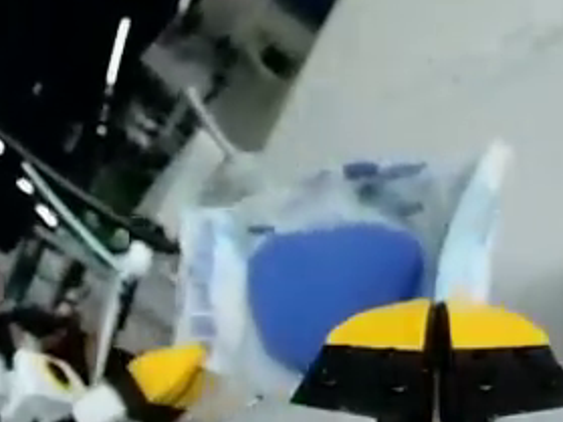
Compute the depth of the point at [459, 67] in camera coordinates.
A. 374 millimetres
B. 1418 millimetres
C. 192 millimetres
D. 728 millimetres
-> A
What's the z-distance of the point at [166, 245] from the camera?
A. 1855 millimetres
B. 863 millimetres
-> B
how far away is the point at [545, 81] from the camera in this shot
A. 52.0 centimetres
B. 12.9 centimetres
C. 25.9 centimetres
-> C
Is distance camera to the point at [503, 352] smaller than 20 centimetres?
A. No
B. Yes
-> B
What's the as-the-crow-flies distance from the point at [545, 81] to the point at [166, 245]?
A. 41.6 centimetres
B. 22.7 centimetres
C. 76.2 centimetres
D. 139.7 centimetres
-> C
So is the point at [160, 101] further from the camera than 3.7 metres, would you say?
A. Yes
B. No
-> A
